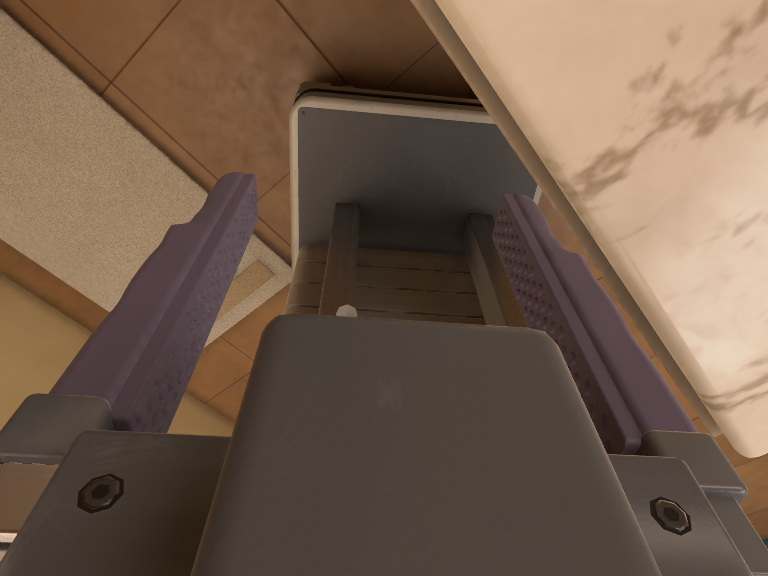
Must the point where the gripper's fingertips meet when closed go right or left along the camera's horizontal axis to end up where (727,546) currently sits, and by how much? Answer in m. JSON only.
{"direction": "right", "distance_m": 0.042}

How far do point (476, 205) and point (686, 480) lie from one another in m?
1.068

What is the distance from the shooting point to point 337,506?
0.034 metres

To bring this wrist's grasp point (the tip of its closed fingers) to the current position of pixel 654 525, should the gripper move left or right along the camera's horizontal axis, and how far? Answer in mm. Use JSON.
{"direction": "right", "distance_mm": 34}

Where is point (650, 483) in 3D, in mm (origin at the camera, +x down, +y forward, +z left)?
(25, 63, -34)

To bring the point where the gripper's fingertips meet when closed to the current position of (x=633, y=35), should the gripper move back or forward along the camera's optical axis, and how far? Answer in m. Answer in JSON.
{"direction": "forward", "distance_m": 0.124}

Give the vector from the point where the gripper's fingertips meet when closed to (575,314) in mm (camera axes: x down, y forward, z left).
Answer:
(34, -56, -45)

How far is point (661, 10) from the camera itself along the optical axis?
11.13 inches

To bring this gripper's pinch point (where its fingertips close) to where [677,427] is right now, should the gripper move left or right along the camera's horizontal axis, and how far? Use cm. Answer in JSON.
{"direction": "right", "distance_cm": 5.3}

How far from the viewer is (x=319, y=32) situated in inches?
42.97

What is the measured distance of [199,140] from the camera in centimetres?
122.8

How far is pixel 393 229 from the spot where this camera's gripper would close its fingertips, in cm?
97.0

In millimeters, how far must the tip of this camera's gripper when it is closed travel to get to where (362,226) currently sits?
966

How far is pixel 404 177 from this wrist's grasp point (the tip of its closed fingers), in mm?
917

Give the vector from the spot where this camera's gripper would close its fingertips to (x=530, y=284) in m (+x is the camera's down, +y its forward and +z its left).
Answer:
(0.027, -0.036, -0.041)

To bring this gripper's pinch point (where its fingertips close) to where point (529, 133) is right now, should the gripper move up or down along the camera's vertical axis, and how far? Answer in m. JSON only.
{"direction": "up", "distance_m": 0.076}

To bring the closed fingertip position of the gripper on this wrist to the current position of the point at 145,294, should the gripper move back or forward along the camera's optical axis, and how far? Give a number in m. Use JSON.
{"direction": "back", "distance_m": 0.065}

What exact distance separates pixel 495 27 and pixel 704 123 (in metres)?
0.155

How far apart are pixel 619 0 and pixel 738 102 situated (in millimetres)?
108

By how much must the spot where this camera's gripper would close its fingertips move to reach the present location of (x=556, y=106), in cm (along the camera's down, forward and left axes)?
(-8.8, 14.7, -11.2)
